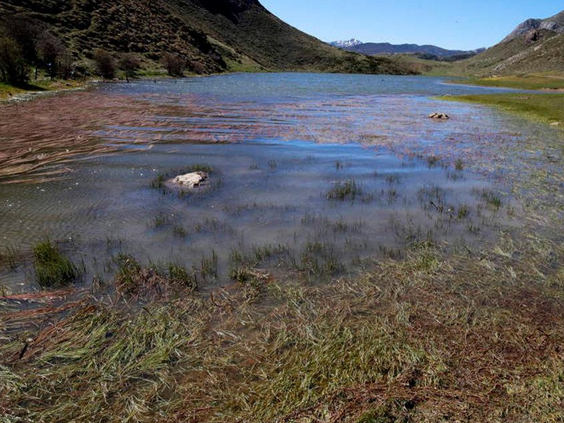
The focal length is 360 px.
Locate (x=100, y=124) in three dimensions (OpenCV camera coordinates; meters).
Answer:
(-12.19, -5.86, 23.99)

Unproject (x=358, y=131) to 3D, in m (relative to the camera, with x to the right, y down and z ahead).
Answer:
(5.38, -5.62, 24.75)

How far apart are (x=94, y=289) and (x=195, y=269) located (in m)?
1.82

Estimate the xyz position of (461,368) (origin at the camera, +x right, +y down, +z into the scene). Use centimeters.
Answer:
(237, 206, 472)

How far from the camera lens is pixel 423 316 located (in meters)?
5.88

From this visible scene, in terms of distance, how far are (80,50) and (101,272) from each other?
286 ft

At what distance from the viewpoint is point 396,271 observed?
23.9ft

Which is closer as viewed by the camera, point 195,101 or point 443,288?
point 443,288

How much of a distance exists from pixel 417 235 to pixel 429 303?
3103 millimetres

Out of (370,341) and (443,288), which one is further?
(443,288)

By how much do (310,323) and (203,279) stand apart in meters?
2.45

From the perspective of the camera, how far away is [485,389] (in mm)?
4382

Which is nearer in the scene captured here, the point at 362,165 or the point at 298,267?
the point at 298,267

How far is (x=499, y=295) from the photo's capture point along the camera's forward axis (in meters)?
6.44

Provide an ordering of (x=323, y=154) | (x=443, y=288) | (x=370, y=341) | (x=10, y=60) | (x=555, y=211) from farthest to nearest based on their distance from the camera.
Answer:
(x=10, y=60), (x=323, y=154), (x=555, y=211), (x=443, y=288), (x=370, y=341)

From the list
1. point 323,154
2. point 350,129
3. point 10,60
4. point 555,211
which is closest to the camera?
point 555,211

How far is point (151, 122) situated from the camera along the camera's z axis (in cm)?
2590

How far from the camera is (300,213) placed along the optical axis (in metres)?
10.5

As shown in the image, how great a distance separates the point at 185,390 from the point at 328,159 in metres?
13.9

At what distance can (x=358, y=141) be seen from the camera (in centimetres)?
2140

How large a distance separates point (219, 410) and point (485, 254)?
666 cm

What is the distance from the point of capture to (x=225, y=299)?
20.5ft

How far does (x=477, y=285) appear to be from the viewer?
675cm
